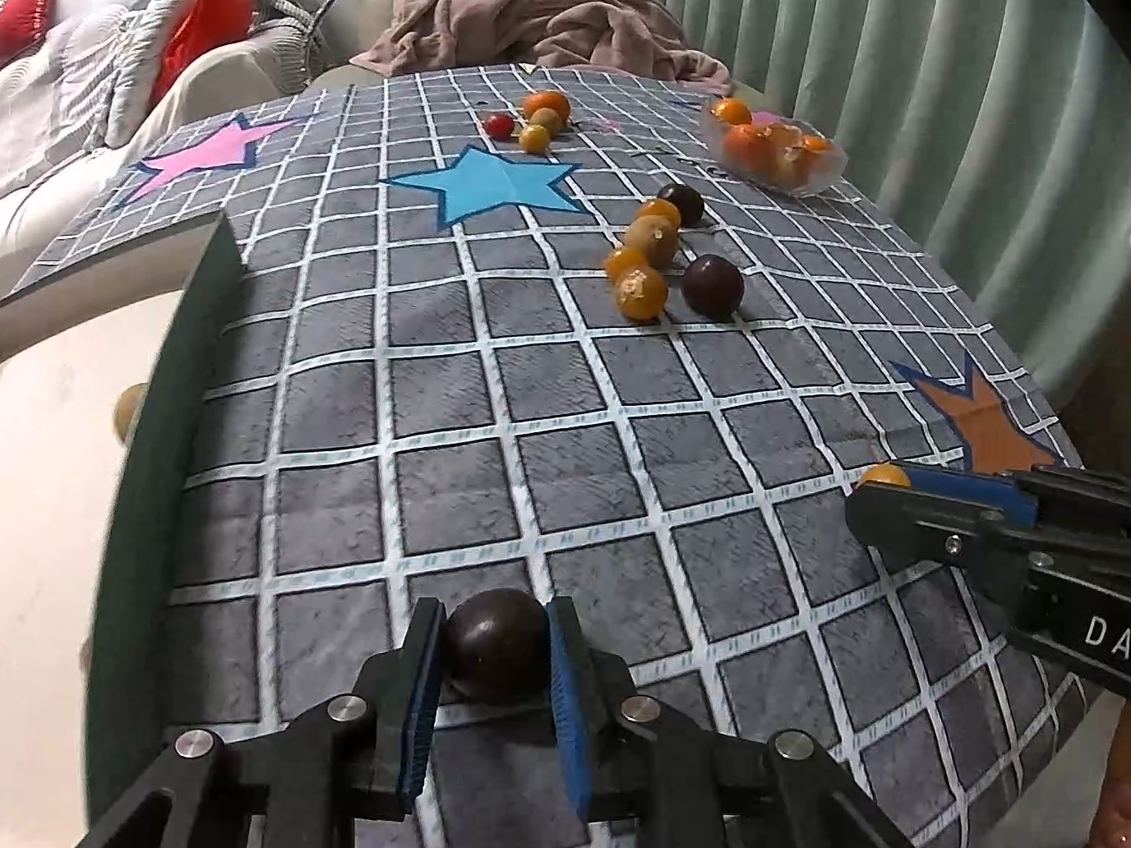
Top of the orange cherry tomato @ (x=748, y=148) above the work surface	4.2 centimeters
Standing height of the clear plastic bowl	4.9 centimeters
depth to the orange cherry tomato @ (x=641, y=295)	18.4 centimeters
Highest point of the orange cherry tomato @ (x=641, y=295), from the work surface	1.8 centimeters
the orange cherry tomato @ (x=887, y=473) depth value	12.1 centimeters
